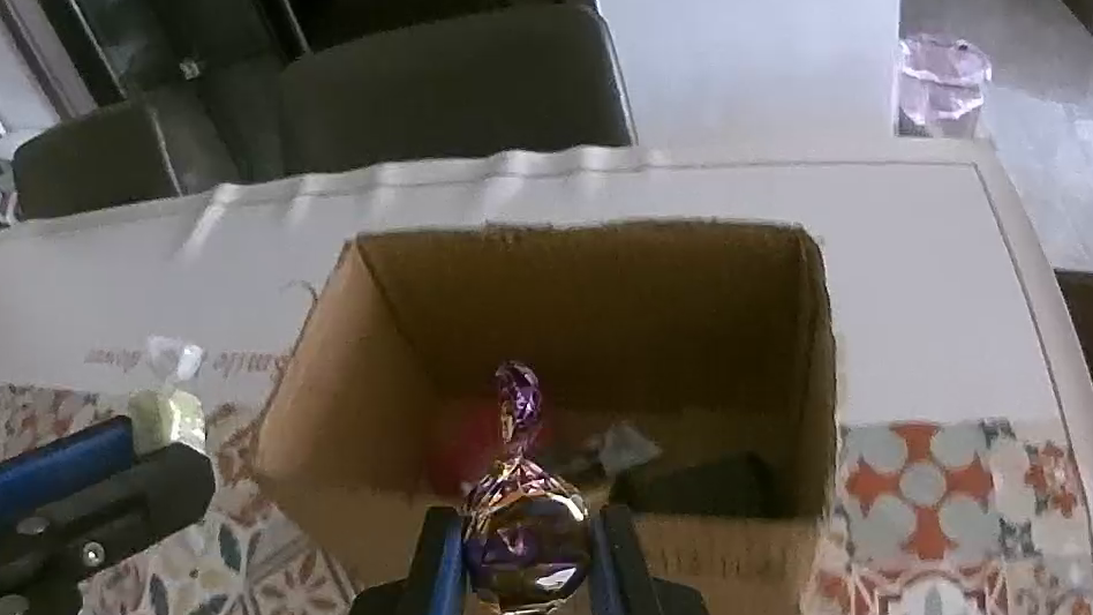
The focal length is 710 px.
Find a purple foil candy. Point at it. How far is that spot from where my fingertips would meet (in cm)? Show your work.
Where the fingertips would meet: pixel (533, 532), depth ≈ 12.9 cm
Purple foil candy: pixel (526, 540), depth ≈ 11.1 cm
Ahead = object depth - fingertip depth = 11.1 - 12.9 = -1.8 cm
Right of the fingertips ≈ -0.1 cm
Down from the fingertips ≈ -0.4 cm
Distance = √(ahead² + right² + down²) = √((-1.8)² + (-0.1)² + (-0.4)²) = 1.8 cm
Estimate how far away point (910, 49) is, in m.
1.458
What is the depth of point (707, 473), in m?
0.362
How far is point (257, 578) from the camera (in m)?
0.415
